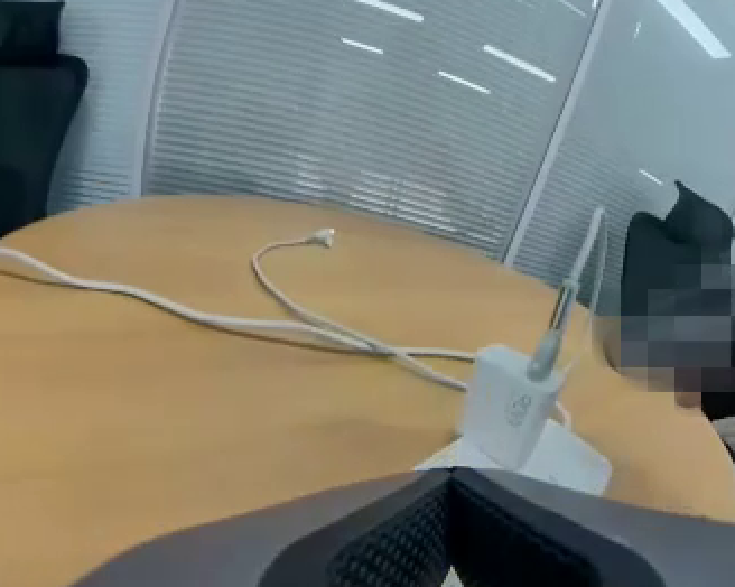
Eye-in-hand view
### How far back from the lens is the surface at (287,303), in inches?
13.7 in

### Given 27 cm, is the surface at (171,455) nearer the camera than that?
yes

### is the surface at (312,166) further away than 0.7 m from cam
yes

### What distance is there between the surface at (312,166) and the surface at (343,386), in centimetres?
74.0 cm

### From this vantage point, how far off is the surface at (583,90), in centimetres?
76.4 cm

